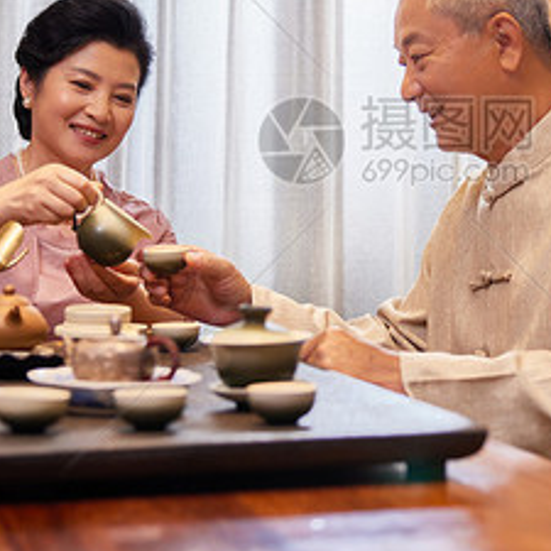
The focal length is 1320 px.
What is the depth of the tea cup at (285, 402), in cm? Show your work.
Endpoints: (246, 403), (316, 396)
True size ~ 6.2 cm
Size in the image = sqrt((316 - 246)**2 + (403 - 396)**2) = 70 px
Depth = focal length * true size / size in the image = 1320 * 6.2 / 70 = 116.9 cm
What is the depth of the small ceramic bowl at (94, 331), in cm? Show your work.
Endpoints: (54, 332), (144, 330)
True size ~ 10.5 cm
Size in the image = sqrt((144 - 54)**2 + (332 - 330)**2) = 90 px
Depth = focal length * true size / size in the image = 1320 * 10.5 / 90 = 154.0 cm
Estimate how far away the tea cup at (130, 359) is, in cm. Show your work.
Endpoints: (67, 359), (178, 359)
True size ~ 10.7 cm
Size in the image = 178 - 67 = 111 px
Depth = focal length * true size / size in the image = 1320 * 10.7 / 111 = 127.2 cm
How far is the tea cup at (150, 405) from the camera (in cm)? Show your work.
Endpoints: (113, 404), (187, 404)
True size ~ 6.3 cm
Size in the image = 187 - 113 = 74 px
Depth = focal length * true size / size in the image = 1320 * 6.3 / 74 = 112.4 cm
